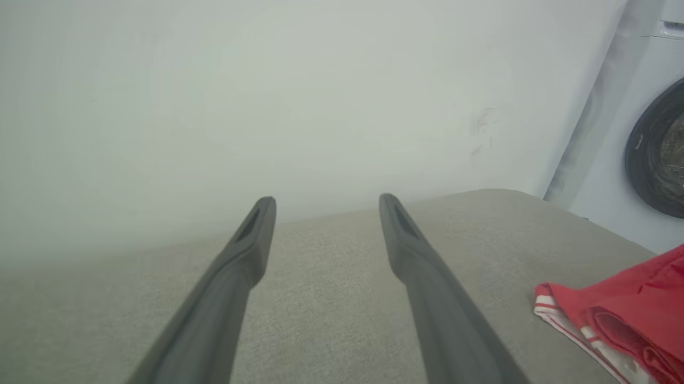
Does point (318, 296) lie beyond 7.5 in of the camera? Yes
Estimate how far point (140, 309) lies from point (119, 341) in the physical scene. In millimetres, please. 34
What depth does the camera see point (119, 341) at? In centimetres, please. 20.8
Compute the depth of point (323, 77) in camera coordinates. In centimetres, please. 49.2
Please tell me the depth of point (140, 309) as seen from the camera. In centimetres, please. 23.9
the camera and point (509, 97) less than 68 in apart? Yes
